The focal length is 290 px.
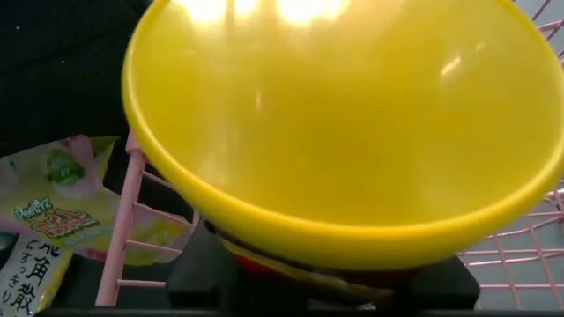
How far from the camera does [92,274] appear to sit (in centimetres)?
40.1

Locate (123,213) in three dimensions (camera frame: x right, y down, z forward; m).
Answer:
(-0.086, 0.029, 0.158)

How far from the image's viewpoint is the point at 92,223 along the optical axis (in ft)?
0.905

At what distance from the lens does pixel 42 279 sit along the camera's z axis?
0.394 meters

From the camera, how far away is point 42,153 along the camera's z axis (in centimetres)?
24.3

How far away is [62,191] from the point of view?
249mm

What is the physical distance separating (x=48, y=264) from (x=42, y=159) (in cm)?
24.4

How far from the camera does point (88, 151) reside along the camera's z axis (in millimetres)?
233

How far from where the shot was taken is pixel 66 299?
0.393m

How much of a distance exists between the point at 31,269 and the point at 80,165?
29.7 centimetres

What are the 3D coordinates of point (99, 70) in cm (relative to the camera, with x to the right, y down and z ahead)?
(-23.1, -11.3, 36.8)

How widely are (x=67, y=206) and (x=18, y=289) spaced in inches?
10.44

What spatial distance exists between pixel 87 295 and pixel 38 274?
3.15 inches

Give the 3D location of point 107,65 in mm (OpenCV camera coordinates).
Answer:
(-218, -118, 364)

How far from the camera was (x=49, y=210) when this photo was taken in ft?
0.861

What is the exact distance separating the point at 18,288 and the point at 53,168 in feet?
0.949

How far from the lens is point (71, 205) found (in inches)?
10.06
